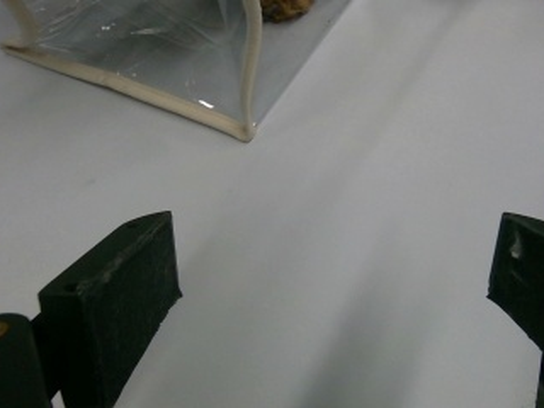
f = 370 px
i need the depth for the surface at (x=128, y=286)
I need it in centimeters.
~7.5 centimeters

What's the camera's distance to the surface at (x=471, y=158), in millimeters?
~235 millimeters

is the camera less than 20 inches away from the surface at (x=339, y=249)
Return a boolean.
true

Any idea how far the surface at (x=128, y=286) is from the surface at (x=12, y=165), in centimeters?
~20.1 centimeters

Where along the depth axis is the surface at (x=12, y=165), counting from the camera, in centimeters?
~22.7 centimeters

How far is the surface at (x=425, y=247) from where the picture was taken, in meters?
~0.199 meters

